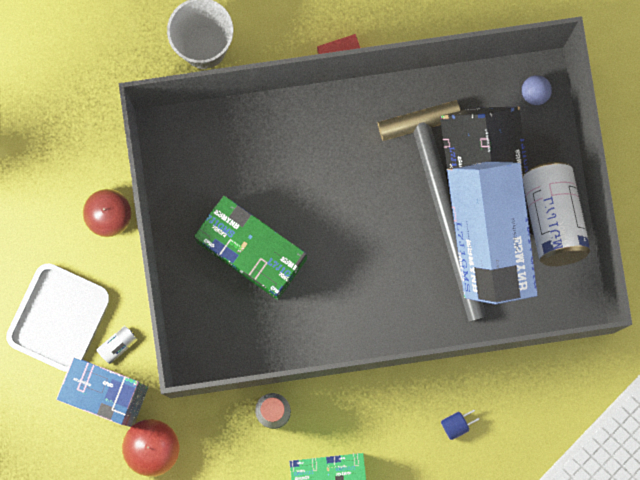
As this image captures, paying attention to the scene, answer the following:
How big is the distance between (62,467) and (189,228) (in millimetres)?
361

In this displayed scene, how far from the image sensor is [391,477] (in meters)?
2.82

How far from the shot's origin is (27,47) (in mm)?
2881

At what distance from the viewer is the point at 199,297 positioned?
9.318ft

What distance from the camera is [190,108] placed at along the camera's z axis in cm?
286.9

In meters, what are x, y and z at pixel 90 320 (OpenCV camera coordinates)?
(-0.308, 0.108, 2.837)

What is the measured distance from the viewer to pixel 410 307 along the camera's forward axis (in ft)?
9.31

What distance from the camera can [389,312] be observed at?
9.311 ft

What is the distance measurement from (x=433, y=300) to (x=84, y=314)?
468mm

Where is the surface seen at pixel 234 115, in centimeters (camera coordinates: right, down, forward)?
(-11.6, -16.9, 286.8)

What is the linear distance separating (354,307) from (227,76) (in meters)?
0.36

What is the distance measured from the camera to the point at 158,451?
2.75 meters

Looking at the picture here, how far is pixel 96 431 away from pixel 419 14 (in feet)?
2.34

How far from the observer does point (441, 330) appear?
9.303 ft
